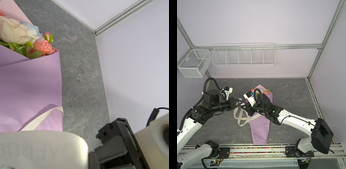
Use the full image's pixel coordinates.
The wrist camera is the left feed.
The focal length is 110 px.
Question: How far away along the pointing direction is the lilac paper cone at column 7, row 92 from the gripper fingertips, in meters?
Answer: 0.193

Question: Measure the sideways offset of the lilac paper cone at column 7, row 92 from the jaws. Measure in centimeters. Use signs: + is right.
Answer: -19.2

